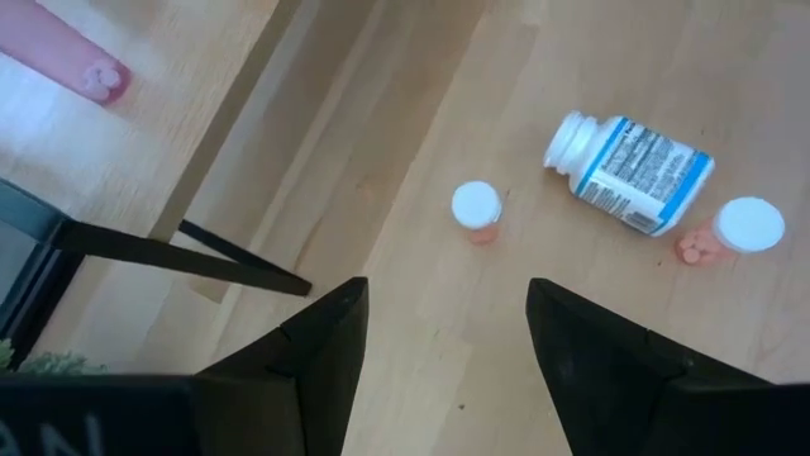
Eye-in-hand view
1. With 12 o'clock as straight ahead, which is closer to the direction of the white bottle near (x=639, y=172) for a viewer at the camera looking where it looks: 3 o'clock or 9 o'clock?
3 o'clock
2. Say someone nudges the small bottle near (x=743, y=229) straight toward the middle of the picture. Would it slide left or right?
left
